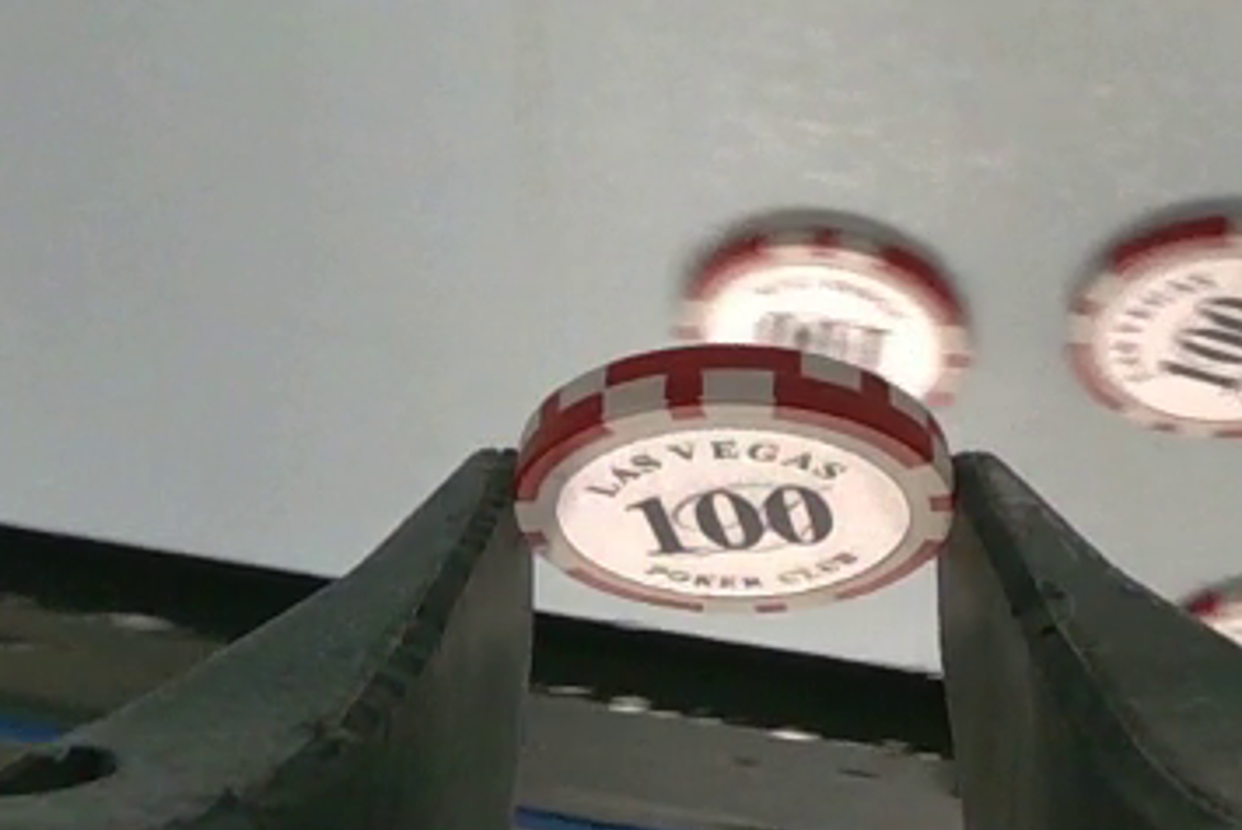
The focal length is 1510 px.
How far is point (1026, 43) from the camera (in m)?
0.17
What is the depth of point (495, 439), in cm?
24.4
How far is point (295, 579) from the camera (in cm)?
29.0
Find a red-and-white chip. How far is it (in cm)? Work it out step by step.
Pixel: (725, 467)
Endpoints: (519, 478), (949, 478)
Apparent size = 949 − 519 = 430 px
True size ≈ 3.7 cm
Depth = focal length × true size / apparent size = 1510 × 3.7 / 430 = 13.0 cm
